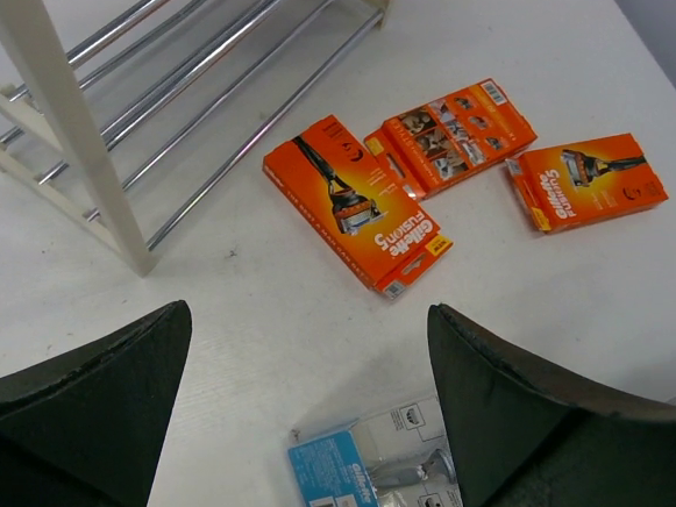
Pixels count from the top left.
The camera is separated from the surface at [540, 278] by 52 cm.
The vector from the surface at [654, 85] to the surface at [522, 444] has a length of 80 cm.
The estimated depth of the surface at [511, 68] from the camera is 63 cm.
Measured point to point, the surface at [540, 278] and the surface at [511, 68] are 31 cm apart.
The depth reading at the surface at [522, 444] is 8 cm.
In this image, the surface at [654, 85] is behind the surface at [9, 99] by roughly 43 cm.
